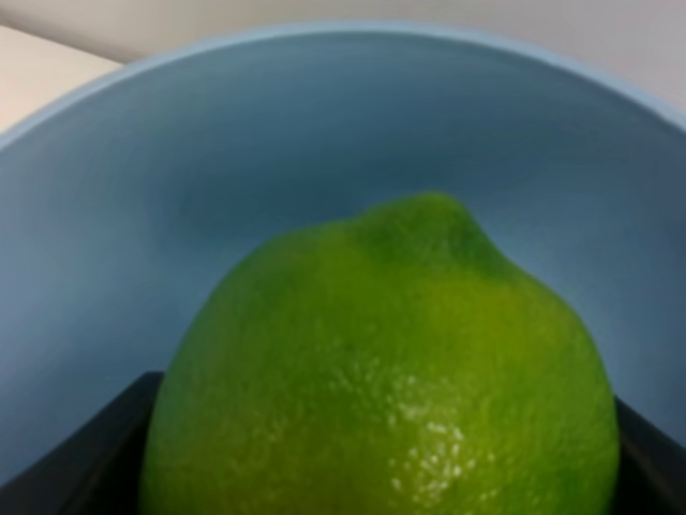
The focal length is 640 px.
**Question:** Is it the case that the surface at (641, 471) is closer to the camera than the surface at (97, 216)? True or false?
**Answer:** True.

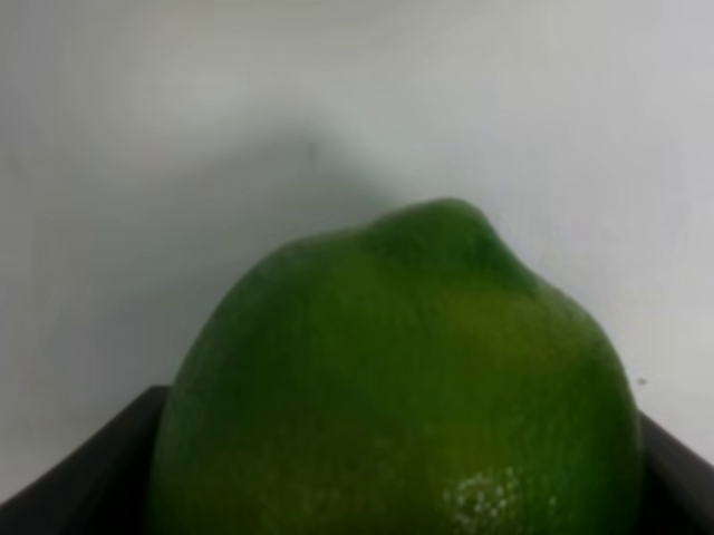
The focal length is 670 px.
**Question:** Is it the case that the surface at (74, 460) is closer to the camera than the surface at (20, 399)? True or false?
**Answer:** True.

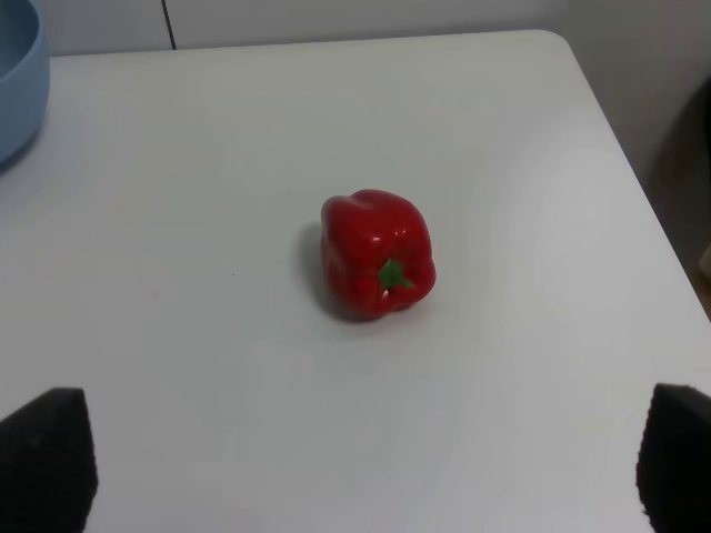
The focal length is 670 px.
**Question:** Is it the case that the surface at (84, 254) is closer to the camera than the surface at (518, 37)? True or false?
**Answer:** True.

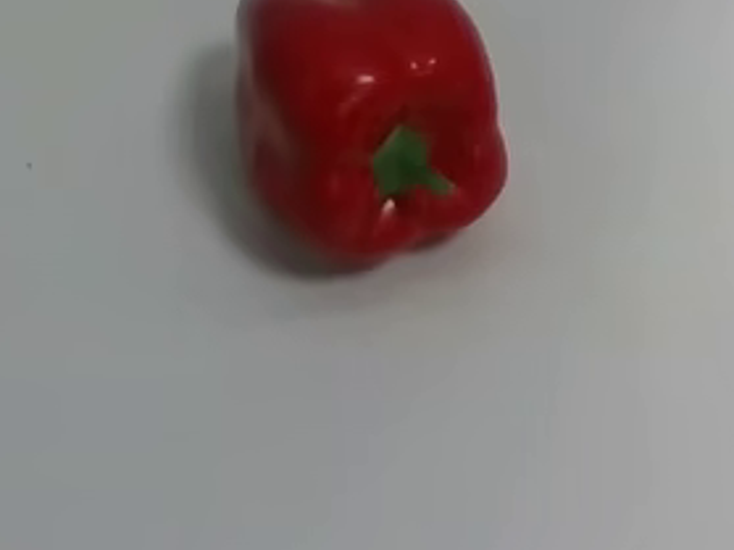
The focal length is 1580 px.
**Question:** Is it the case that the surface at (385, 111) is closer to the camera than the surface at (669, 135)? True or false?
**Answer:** True.

